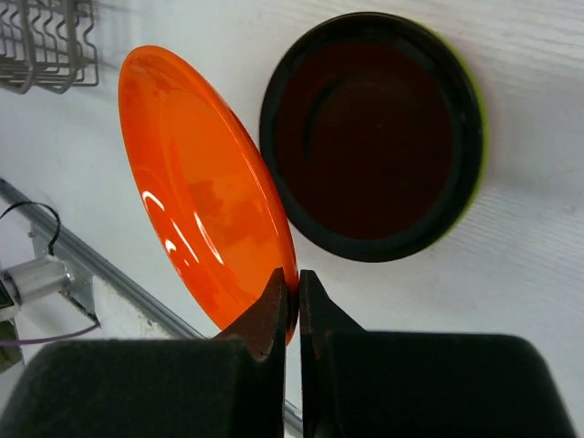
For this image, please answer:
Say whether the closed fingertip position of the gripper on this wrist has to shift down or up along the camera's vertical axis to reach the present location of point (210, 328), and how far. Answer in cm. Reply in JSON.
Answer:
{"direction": "down", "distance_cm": 10.6}

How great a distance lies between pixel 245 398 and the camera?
0.133 ft

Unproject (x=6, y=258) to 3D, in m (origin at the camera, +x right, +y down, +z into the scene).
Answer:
(-0.650, 0.084, 0.796)

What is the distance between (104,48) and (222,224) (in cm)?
30.9

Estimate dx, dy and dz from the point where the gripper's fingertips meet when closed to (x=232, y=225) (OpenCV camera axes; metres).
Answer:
(-0.033, -0.021, 0.049)

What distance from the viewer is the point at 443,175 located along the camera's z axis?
0.205 metres

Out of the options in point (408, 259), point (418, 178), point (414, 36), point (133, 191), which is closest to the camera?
point (414, 36)

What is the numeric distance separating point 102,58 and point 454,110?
37.9cm

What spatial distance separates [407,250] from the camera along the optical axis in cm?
22.4

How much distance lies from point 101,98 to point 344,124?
12.75 inches

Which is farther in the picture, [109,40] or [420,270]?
[109,40]

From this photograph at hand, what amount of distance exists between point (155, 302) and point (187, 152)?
0.354 m

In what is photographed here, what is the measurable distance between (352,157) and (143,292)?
0.388m

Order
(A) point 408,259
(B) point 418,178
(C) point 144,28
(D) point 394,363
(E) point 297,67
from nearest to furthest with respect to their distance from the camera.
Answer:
(D) point 394,363 < (B) point 418,178 < (E) point 297,67 < (A) point 408,259 < (C) point 144,28

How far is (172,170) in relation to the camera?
0.692ft

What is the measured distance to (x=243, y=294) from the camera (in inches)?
8.18

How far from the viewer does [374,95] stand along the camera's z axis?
219 millimetres

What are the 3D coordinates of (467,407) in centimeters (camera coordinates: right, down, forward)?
(1.5, 1.6, 3.0)

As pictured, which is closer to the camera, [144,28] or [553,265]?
[553,265]

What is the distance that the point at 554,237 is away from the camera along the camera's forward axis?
0.203 m

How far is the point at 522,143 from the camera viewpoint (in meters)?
0.198

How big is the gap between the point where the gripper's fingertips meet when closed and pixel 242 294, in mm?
69

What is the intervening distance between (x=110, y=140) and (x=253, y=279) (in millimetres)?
333

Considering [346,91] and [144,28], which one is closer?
[346,91]

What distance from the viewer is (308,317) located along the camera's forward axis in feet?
0.303

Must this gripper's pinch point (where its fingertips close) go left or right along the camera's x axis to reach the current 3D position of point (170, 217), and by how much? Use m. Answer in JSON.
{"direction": "left", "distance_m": 0.078}

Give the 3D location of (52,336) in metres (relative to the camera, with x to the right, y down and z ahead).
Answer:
(-0.542, 0.255, 0.788)
